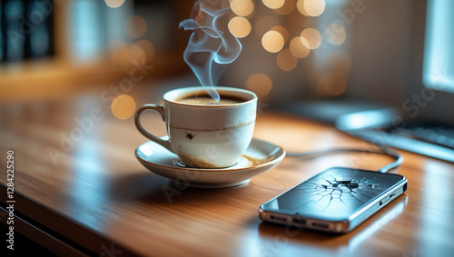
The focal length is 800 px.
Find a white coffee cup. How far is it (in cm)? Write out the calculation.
Position in the image: (205, 125)
Edges: (135, 123), (253, 126)
Size in pixels = sqrt((253 - 135)**2 + (126 - 123)**2) = 118 px
Real size ~ 11.6 cm
Depth = focal length * real size / size in pixels = 800 * 11.6 / 118 = 78.6 cm
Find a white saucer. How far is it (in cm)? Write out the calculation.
Position in the image: (210, 177)
Edges: (143, 164), (284, 155)
Size in pixels = sqrt((284 - 143)**2 + (164 - 155)**2) = 141 px
Real size ~ 14.1 cm
Depth = focal length * real size / size in pixels = 800 * 14.1 / 141 = 80.0 cm
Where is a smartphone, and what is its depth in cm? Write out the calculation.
Position in the image: (334, 200)
Edges: (260, 216), (405, 183)
Size in pixels = sqrt((405 - 260)**2 + (216 - 183)**2) = 149 px
Real size ~ 13.7 cm
Depth = focal length * real size / size in pixels = 800 * 13.7 / 149 = 73.6 cm
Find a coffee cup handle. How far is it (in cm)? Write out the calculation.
Position in the image: (145, 132)
Edges: (143, 105), (172, 152)
Size in pixels = sqrt((172 - 143)**2 + (152 - 105)**2) = 55 px
Real size ~ 5.6 cm
Depth = focal length * real size / size in pixels = 800 * 5.6 / 55 = 81.5 cm
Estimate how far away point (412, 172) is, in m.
0.859
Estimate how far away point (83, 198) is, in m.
0.776
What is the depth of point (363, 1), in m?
1.165
